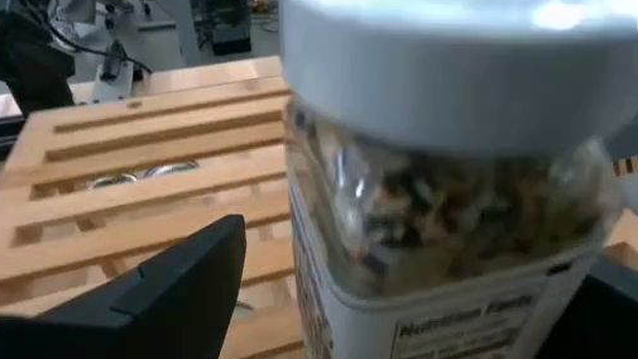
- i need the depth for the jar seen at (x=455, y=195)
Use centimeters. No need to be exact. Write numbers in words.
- five centimetres
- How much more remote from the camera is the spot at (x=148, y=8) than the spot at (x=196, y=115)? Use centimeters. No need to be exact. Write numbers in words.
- two hundred sixty-two centimetres
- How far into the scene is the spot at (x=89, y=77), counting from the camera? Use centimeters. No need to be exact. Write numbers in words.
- sixty centimetres
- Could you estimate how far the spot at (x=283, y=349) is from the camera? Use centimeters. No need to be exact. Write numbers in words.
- twelve centimetres
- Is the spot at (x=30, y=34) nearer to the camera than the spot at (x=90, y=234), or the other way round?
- the spot at (x=90, y=234)
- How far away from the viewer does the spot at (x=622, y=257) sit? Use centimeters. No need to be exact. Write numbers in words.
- fourteen centimetres
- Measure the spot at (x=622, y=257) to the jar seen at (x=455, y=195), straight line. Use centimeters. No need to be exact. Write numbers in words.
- fourteen centimetres
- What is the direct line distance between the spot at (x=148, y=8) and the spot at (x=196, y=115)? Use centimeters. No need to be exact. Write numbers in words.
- three hundred seven centimetres
